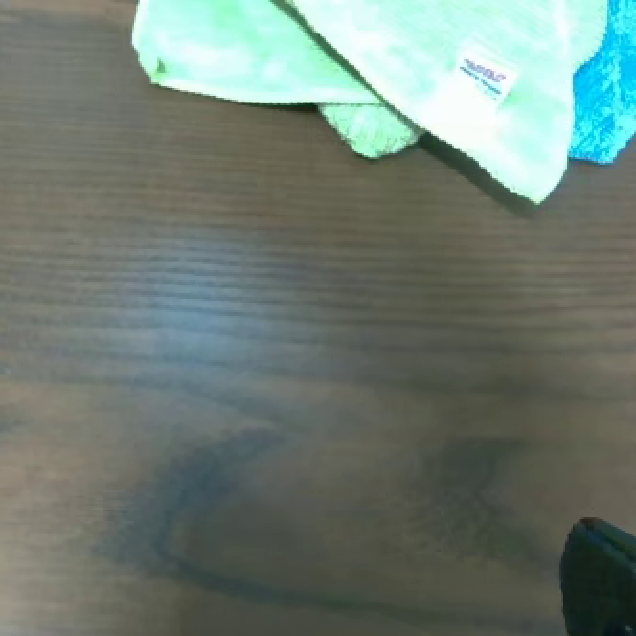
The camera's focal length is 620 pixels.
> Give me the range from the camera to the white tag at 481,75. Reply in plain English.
Roughly 0.214 m from the viewpoint.
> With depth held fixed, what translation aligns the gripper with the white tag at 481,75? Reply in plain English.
Needs 0.079 m to the right and 0.066 m up to point at the white tag at 481,75.
